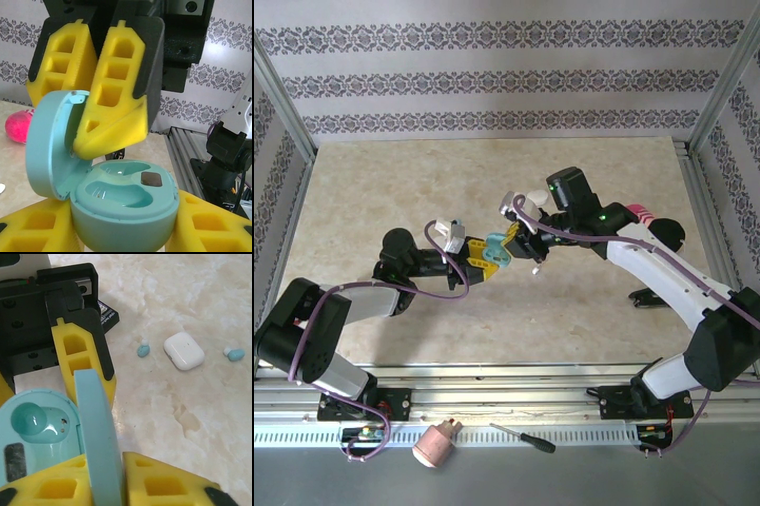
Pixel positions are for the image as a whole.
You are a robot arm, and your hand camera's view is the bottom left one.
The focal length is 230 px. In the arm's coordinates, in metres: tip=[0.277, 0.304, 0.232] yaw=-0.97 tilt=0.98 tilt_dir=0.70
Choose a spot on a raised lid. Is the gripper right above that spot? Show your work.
Raised lid: at (97, 433)
Spot straight below the gripper: (110, 463)
Gap right in the image ~ 0.001 m
Gap up in the image ~ 0.003 m
Image right, in the arm's axes = (cos(yaw), sin(yaw)) = (cos(-0.97), sin(-0.97)) = (0.565, -0.825)
Image up, in the arm's axes = (-sin(yaw), cos(yaw)) = (0.825, 0.565)
Move = gap right * image right + gap up * image up = 0.001 * (0.565, -0.825) + 0.003 * (0.825, 0.565) = (0.003, 0.001) m
Goal = tip + move = (0.277, 0.304) + (0.003, 0.001) = (0.280, 0.305) m
Distance to move = sqrt(0.003**2 + 0.001**2) = 0.003 m
Lined up (within 0.02 m)? 0.003 < 0.02, so yes
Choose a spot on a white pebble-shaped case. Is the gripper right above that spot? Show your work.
White pebble-shaped case: at (184, 350)
Spot straight below the gripper: (110, 463)
Gap right in the image ~ 0.085 m
Gap up in the image ~ 0.186 m
Image right, in the arm's axes = (cos(yaw), sin(yaw)) = (cos(-0.97), sin(-0.97)) = (0.565, -0.825)
Image up, in the arm's axes = (-sin(yaw), cos(yaw)) = (0.825, 0.565)
Move = gap right * image right + gap up * image up = 0.085 * (0.565, -0.825) + 0.186 * (0.825, 0.565) = (0.201, 0.035) m
Goal = tip + move = (0.277, 0.304) + (0.201, 0.035) = (0.478, 0.339) m
Distance to move = sqrt(0.201**2 + 0.035**2) = 0.204 m
Lined up (within 0.02 m)? 0.204 >= 0.02, so no
